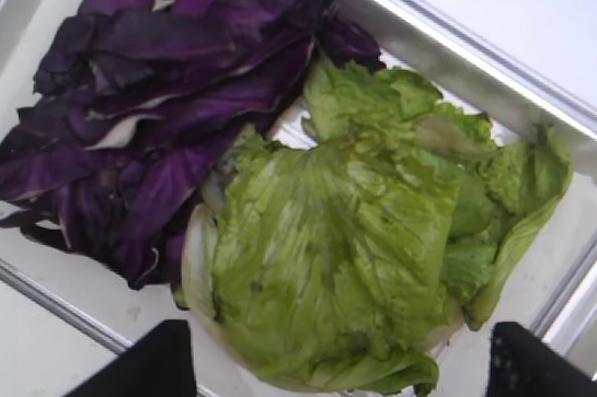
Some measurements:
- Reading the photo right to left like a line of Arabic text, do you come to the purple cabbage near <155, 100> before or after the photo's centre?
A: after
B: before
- A: after
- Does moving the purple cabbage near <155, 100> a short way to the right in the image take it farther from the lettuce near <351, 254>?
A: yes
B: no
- B: no
